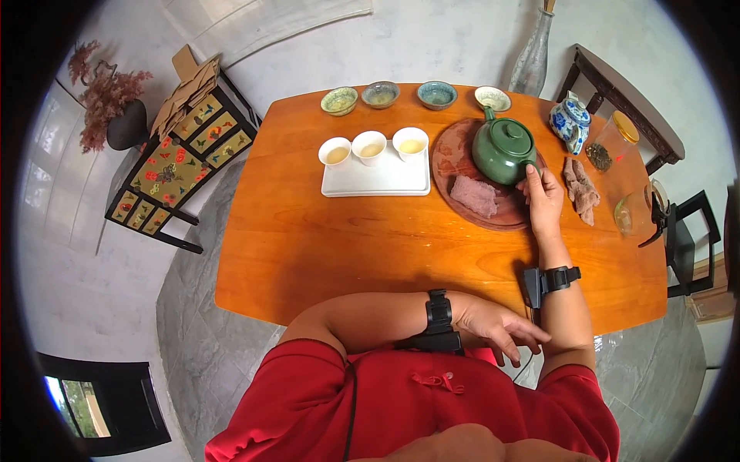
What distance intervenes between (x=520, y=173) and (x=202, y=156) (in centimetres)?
116.4

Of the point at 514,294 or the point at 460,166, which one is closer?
the point at 514,294

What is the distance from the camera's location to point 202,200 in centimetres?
144.2

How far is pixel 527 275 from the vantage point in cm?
32.2

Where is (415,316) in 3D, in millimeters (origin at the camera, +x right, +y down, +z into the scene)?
(47, 106, 312)

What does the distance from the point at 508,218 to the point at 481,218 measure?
0.179 feet

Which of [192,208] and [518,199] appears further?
[192,208]

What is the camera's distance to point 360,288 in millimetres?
397

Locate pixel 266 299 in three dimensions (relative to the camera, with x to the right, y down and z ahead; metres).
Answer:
(-0.225, 0.118, 0.414)

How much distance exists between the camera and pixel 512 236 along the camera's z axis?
379 millimetres

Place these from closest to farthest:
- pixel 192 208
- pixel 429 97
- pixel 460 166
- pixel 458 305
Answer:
pixel 458 305 → pixel 460 166 → pixel 429 97 → pixel 192 208

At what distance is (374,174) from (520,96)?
0.453 m

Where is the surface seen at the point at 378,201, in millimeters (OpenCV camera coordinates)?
(-5, -68, 436)

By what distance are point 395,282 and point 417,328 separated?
9.5 centimetres

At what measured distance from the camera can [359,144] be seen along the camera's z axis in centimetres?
41.2

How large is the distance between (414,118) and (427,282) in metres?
0.354

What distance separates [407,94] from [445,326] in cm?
50.5

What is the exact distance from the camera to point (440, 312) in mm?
307

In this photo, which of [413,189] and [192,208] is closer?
[413,189]

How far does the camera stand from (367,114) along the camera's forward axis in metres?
0.506

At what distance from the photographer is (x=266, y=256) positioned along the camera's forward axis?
0.439 metres

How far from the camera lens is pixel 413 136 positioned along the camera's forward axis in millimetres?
394

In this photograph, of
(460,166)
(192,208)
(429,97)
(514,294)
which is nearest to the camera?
(514,294)
